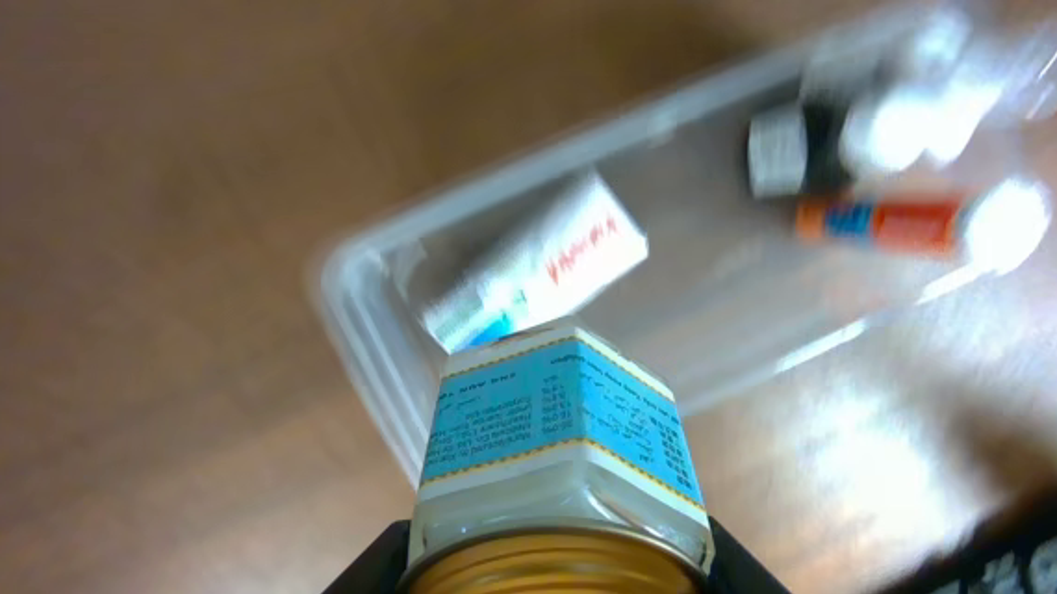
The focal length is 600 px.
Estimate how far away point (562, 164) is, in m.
0.348
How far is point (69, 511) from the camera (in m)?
0.344
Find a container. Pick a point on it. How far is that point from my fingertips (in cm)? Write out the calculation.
Where the fingertips would meet: pixel (555, 548), depth: about 9.5 cm
Container: pixel (740, 299), depth: about 38.2 cm
Forward = object depth - fingertip depth = 38.2 - 9.5 = 28.7 cm
Right of the fingertips: about 11.5 cm
Down from the fingertips: about -5.6 cm
Distance = sqrt(forward^2 + right^2 + down^2) = sqrt(28.7^2 + 11.5^2 + (-5.6)^2) = 31.4 cm
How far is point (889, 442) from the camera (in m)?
0.421
